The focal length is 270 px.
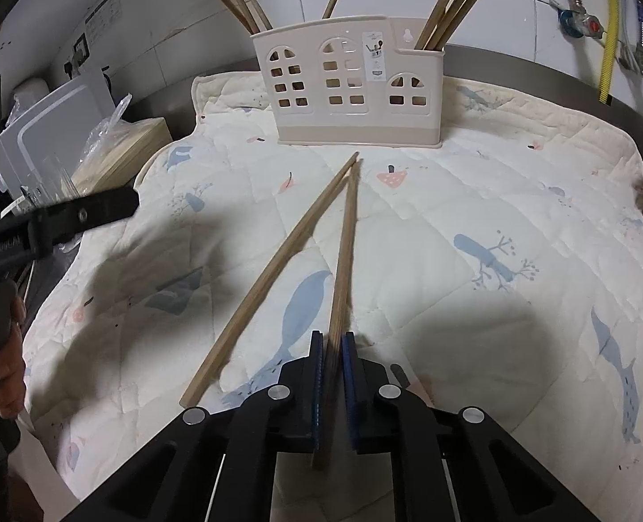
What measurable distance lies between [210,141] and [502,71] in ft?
1.376

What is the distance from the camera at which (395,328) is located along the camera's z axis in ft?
0.420

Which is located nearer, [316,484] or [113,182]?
[316,484]

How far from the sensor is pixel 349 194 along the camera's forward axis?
203mm

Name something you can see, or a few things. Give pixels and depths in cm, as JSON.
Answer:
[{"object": "quilted mat", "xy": [485, 218], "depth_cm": 17.1}, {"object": "cream utensil holder", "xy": [356, 89], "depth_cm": 22.9}]

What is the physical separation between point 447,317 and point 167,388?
155mm

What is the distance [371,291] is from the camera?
14.5 centimetres

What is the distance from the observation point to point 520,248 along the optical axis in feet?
0.485

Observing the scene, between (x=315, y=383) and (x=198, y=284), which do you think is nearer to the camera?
(x=315, y=383)

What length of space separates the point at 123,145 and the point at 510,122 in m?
0.612

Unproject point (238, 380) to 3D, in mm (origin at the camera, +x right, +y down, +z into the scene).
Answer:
(-41, 58, 121)

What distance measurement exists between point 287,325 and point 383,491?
9.3cm

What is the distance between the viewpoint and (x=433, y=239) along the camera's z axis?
0.539 ft

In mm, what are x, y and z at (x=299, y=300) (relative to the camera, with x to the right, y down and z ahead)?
(-12, 21, 148)

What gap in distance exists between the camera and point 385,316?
0.437ft

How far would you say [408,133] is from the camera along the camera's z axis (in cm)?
25.1

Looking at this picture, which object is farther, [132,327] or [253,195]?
[253,195]

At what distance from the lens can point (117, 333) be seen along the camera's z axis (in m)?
0.151
